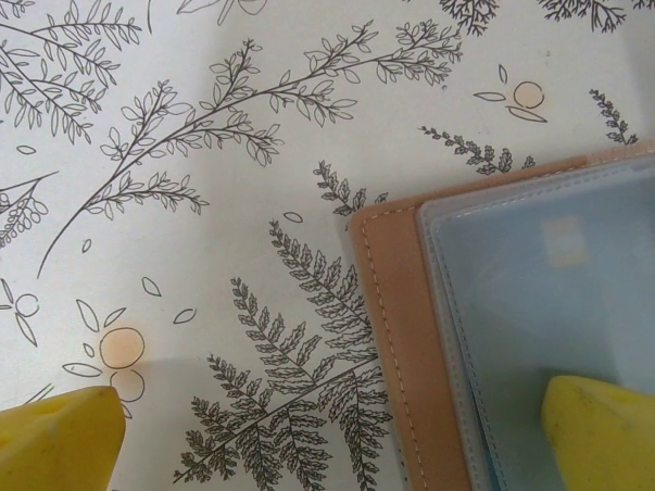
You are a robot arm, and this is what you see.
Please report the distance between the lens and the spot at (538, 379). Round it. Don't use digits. ten centimetres
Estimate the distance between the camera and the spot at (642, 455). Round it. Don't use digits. seven centimetres
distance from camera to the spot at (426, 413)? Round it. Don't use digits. ten centimetres
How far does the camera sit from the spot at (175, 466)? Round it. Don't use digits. eleven centimetres
